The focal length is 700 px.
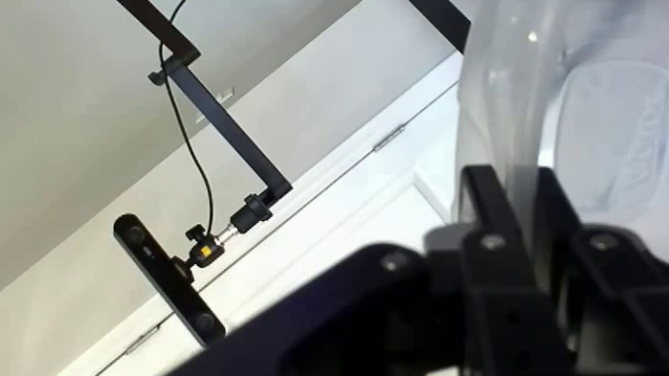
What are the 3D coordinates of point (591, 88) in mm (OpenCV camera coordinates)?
(78, -30, 208)

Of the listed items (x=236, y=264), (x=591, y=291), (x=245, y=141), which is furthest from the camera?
(x=236, y=264)

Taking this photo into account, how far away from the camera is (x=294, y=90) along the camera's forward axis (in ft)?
5.511

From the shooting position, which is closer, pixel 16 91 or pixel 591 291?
pixel 591 291

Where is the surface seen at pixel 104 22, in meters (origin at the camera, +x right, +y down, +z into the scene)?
(-0.692, -0.503, 2.162)

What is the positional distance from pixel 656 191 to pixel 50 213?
2289 mm

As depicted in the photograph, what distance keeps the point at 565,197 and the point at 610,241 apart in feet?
0.078

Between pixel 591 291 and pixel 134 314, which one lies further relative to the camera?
pixel 134 314

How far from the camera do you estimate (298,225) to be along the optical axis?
1790 mm

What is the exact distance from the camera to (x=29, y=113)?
7.218 ft

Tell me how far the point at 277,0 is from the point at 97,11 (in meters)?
0.539

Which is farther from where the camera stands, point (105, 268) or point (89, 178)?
point (89, 178)

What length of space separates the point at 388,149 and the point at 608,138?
5.024 feet

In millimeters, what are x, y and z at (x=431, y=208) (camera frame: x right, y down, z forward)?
(250, 51, 1796)

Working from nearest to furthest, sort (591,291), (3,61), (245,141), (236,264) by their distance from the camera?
(591,291)
(245,141)
(236,264)
(3,61)

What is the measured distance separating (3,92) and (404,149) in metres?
1.255

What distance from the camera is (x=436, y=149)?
1.741m

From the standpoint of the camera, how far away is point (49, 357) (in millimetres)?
1944

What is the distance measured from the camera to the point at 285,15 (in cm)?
224.7

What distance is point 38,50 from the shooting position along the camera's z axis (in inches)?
84.83

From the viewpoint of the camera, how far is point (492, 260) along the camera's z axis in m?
0.122

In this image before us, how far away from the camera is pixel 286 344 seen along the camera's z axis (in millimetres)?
100

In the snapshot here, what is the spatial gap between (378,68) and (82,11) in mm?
1013
